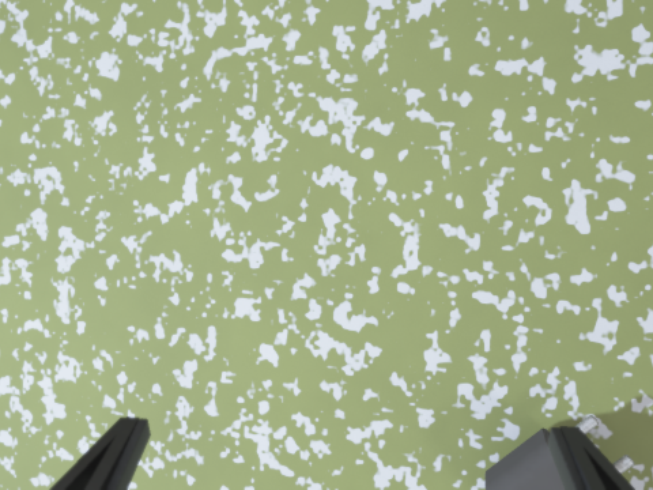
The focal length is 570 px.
- point column 25, row 124 distance from viewpoint: 29.7 cm
- farther from lens, the plug located at column 536, row 464 or point column 246, row 223: point column 246, row 223
- point column 472, row 234 depth: 23.7 cm
- point column 184, row 321 range from camera: 27.6 cm
- d(the plug located at column 536, row 464, point column 446, row 421): 4.3 cm
- point column 25, row 124 to point column 184, row 321 dist: 13.1 cm
